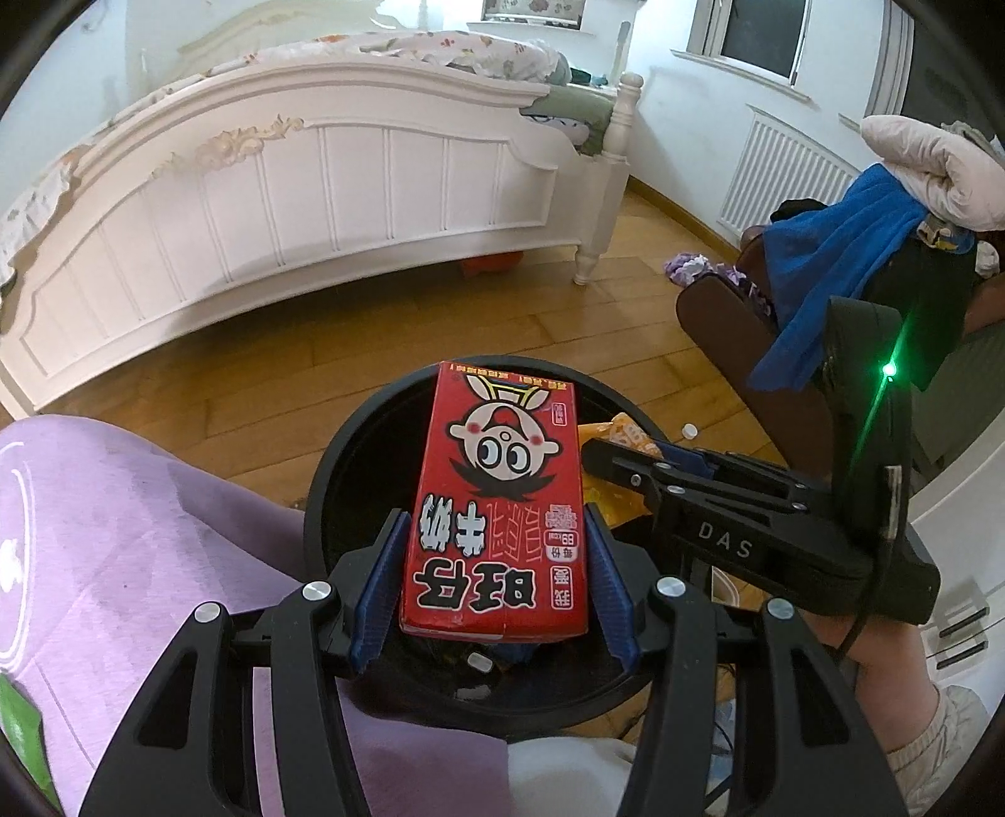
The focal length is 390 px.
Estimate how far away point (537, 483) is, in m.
0.115
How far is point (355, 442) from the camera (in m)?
0.267
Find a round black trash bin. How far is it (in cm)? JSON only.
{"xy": [368, 472], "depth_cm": 28.6}
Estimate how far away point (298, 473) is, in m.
0.724
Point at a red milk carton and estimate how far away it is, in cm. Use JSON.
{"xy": [497, 548], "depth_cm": 10.2}
